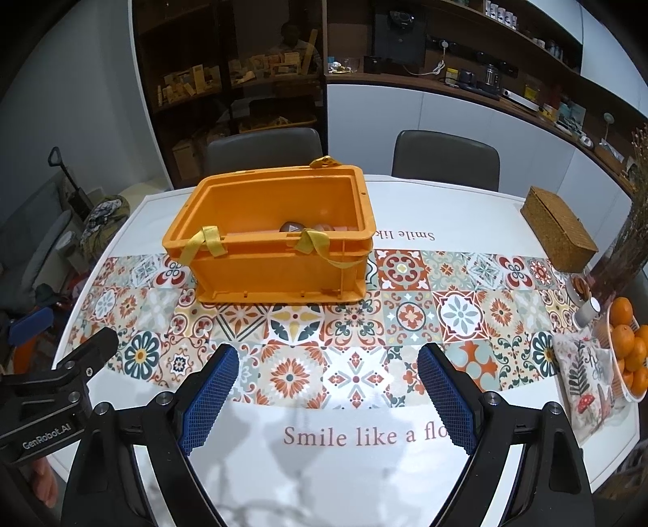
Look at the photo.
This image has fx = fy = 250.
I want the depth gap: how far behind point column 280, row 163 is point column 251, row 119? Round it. Depth difference is 15 inches.
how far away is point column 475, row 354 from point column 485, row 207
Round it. approx 18 inches
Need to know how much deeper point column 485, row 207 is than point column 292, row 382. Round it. Roughly 10 inches.
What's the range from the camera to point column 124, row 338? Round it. Close to 14 inches.
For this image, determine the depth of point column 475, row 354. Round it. 13 inches.
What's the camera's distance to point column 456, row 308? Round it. 15 inches or so.
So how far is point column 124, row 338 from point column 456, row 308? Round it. Somewhere around 24 inches.
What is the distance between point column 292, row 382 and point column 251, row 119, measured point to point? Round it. Roughly 51 inches in a straight line.
